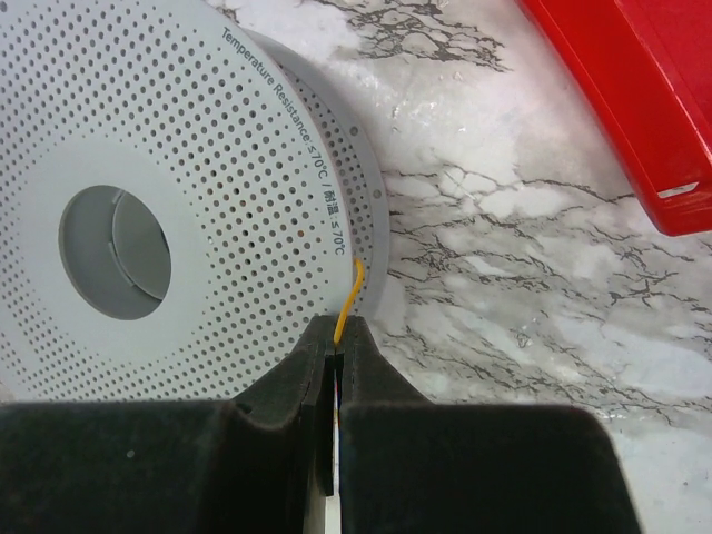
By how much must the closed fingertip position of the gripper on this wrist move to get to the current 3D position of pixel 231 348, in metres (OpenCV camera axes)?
(-0.042, 0.011, 0.017)

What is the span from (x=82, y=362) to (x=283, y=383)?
0.148 m

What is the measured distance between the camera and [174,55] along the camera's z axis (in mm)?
142

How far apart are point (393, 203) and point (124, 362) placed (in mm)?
136

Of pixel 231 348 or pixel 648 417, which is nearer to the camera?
pixel 231 348

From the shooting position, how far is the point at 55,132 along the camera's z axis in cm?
16.3

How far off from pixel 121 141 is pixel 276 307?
8.2cm

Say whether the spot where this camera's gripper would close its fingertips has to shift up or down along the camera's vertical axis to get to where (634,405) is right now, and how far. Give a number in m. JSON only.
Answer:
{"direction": "down", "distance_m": 0.041}

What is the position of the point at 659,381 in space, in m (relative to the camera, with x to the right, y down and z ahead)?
(0.131, 0.049, 0.189)

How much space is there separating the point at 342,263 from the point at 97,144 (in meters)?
0.102

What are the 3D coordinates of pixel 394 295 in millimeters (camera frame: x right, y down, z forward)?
(17, 13, 213)

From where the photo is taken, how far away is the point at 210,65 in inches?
5.51

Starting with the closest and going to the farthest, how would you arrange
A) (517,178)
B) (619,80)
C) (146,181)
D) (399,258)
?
(619,80) < (146,181) < (517,178) < (399,258)

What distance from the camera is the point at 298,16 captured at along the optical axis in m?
0.195

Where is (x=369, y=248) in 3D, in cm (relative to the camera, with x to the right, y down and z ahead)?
(0.5, -1.0, 20.8)

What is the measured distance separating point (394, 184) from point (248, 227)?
78mm

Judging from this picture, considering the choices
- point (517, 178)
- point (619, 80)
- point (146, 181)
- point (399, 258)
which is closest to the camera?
point (619, 80)

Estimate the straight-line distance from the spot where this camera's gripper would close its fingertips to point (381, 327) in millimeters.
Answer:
73

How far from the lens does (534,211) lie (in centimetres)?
18.7

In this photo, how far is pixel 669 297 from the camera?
180mm

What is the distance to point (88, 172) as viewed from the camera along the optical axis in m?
0.164

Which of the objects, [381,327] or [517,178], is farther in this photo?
[381,327]

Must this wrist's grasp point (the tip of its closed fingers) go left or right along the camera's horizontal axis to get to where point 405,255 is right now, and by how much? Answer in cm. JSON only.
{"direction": "right", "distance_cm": 2.8}

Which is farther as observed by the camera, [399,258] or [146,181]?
[399,258]

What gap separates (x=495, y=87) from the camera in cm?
18.0

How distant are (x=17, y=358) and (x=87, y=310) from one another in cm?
5.2

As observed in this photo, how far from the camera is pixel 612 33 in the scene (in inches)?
5.09
